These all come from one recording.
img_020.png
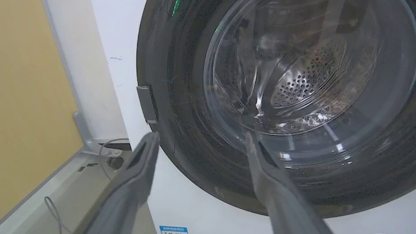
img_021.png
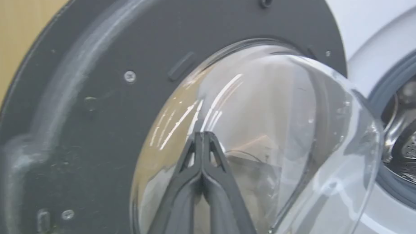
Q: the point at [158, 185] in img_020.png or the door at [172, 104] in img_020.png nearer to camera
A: door at [172, 104] in img_020.png
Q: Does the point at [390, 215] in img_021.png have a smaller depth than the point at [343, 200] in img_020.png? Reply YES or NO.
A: NO
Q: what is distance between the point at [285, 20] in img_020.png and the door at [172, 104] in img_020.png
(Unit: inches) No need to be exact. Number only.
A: 8
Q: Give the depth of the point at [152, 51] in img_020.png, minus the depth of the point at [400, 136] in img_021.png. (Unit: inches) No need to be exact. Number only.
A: -4
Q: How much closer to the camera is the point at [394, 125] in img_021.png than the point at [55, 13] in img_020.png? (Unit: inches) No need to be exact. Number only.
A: 17
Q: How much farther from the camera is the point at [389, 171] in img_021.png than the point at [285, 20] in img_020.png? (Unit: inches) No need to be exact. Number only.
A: 3
